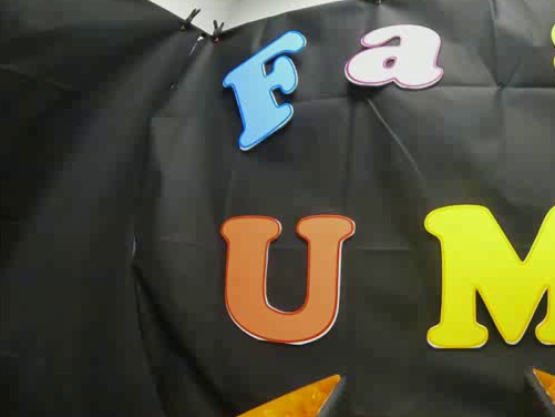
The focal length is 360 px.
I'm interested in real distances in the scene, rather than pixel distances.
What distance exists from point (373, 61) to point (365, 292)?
23.49 inches

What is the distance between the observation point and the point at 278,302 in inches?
26.76

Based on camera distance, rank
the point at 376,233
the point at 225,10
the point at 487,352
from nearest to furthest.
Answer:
1. the point at 487,352
2. the point at 376,233
3. the point at 225,10

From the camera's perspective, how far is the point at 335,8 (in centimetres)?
91.0

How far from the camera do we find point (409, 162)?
0.64 metres

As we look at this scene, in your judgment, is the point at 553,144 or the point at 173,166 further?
the point at 173,166

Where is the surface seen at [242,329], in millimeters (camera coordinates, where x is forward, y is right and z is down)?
(696, -91, 271)

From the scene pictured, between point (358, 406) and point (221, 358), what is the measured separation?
12.15 inches

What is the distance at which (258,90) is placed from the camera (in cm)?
91.3

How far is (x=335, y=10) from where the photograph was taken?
0.91 metres

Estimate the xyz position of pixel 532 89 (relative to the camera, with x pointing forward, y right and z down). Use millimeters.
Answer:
(574, 509, -311)

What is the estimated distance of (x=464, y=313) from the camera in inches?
20.15

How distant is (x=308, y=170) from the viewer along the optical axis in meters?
0.75

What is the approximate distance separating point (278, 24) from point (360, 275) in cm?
89.1

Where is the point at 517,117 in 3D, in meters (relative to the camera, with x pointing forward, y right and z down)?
(0.568, 0.460, -0.224)

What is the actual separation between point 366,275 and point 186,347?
1.487 feet

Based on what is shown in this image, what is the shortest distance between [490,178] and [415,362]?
0.41m

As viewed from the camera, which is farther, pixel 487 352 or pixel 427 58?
pixel 427 58

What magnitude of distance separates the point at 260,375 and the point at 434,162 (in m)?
0.60

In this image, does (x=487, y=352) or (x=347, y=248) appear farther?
(x=347, y=248)

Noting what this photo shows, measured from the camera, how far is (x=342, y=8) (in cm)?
89.6

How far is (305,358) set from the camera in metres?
0.62

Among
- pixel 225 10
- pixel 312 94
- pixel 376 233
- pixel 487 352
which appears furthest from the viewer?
pixel 225 10
